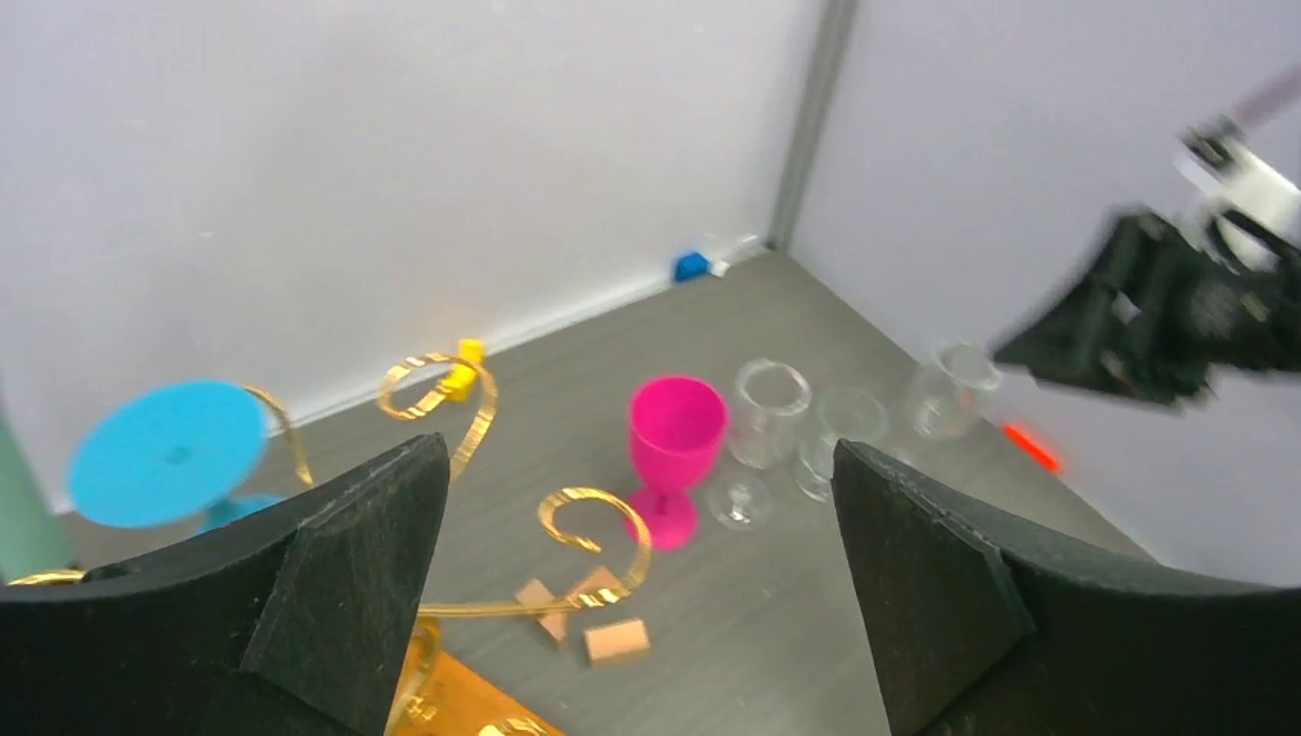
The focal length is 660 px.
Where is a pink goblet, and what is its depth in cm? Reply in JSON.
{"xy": [680, 407], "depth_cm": 58.5}
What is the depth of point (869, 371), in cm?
83.9
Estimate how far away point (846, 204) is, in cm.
90.1
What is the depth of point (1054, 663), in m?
0.069
